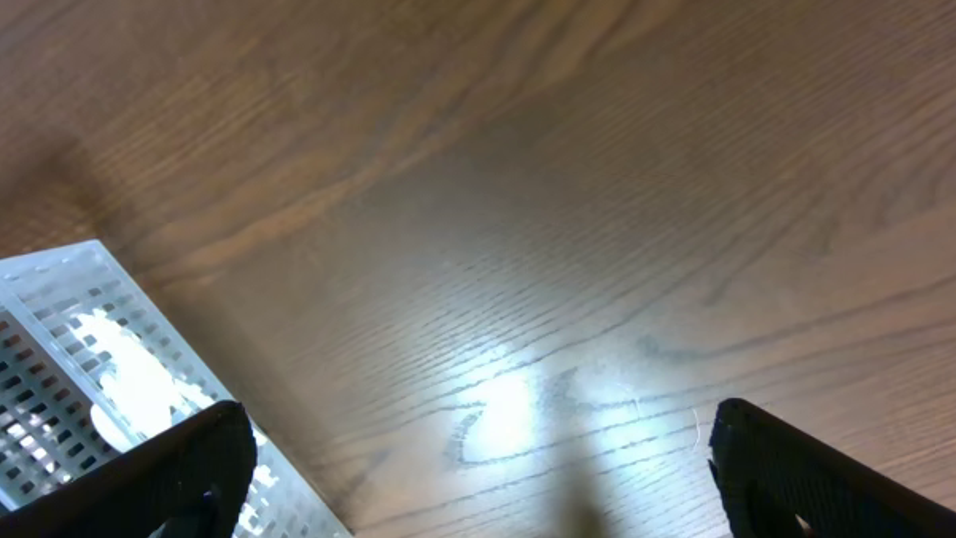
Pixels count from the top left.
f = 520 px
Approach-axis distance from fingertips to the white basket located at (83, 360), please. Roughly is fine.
7 in.
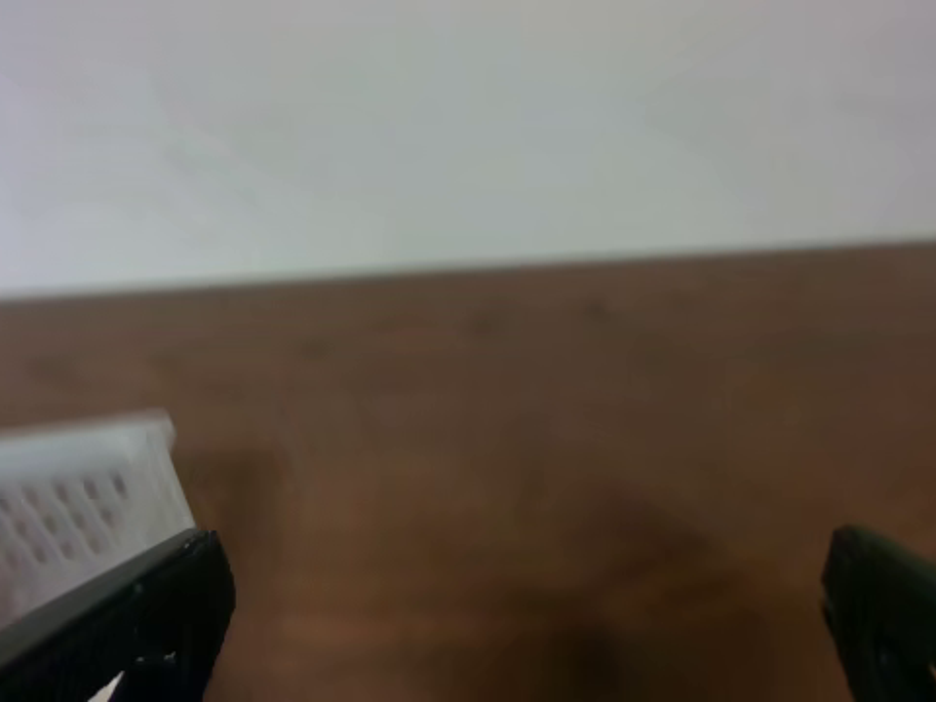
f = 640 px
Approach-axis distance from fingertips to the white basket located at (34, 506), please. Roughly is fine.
7 in.
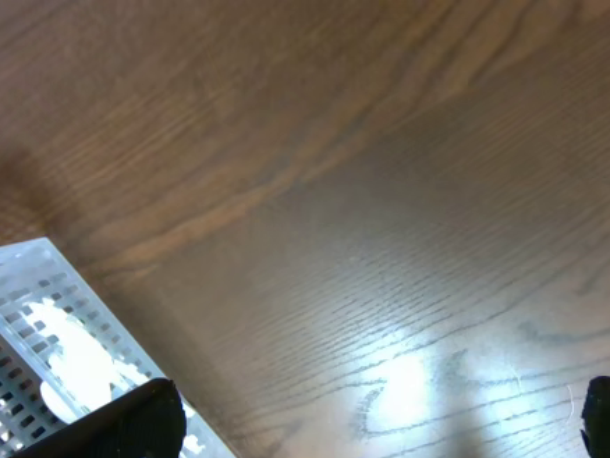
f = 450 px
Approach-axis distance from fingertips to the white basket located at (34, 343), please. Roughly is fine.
7 in.
